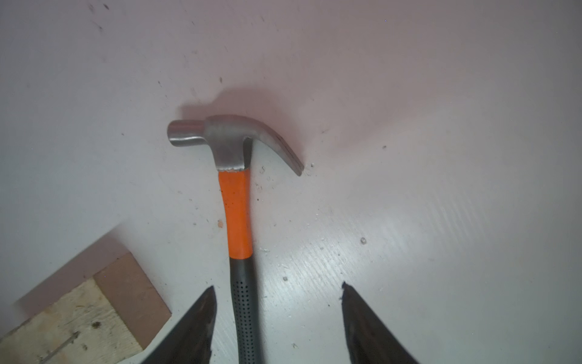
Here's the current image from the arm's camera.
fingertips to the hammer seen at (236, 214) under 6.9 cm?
nope

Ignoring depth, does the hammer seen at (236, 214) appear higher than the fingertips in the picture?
yep

